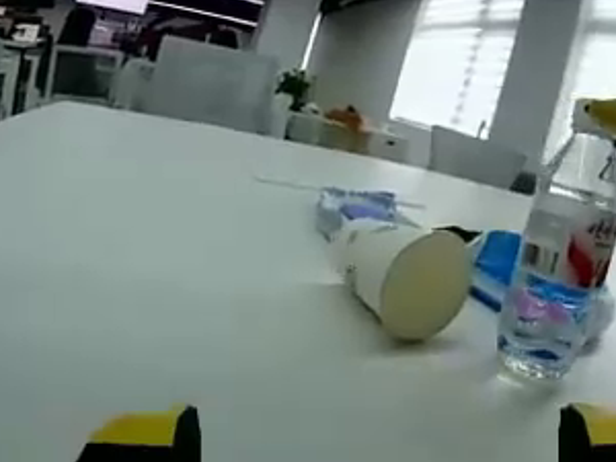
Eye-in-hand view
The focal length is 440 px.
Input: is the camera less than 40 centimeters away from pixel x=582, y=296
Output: Yes.
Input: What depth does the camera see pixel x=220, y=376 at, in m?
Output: 0.203 meters.
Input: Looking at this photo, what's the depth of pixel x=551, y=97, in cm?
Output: 265.7 centimeters.
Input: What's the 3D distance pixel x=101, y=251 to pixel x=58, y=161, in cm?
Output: 27.3 centimeters.
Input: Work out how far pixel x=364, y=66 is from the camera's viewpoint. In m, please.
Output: 5.336 meters.
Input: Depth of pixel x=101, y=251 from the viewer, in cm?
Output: 29.9 centimeters.
